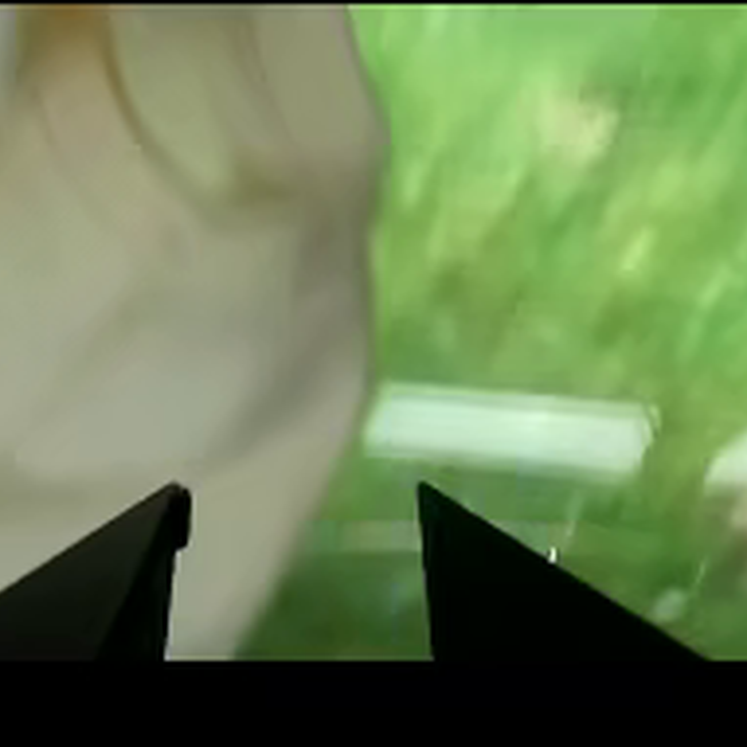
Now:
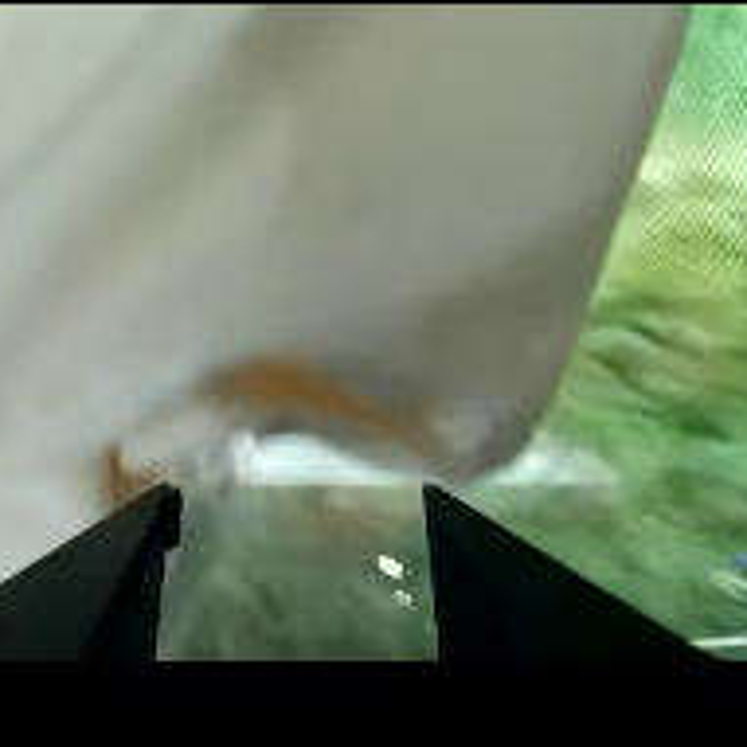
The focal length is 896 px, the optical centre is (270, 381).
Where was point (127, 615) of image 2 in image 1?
on the gripper
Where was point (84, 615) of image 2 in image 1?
on the gripper
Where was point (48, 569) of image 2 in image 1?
on the gripper
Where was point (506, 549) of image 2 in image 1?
on the gripper
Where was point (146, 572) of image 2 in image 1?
on the gripper
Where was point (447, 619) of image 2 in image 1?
on the gripper
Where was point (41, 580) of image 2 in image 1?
on the gripper
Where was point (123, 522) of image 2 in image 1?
on the gripper
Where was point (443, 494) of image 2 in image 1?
on the gripper
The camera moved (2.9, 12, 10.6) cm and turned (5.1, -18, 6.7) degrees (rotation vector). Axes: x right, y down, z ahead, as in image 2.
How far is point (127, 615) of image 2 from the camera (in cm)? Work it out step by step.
Match in image 1: it moves with the camera, so can't triangulate
Estimated depth ≈ 13.5 cm
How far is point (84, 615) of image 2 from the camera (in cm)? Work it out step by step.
Match in image 1: it moves with the camera, so can't triangulate
Estimated depth ≈ 11.5 cm
